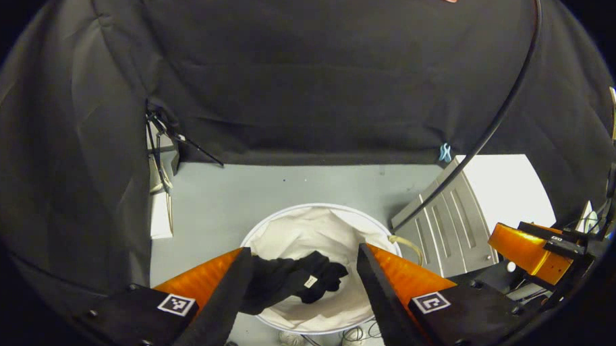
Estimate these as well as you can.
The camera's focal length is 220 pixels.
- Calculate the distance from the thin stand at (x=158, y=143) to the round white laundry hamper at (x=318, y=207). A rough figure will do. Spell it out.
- Thirty-five inches.
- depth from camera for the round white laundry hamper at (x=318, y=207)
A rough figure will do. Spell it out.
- Twenty-two inches.
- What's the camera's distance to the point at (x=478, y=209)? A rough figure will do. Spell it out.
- Eighteen inches.
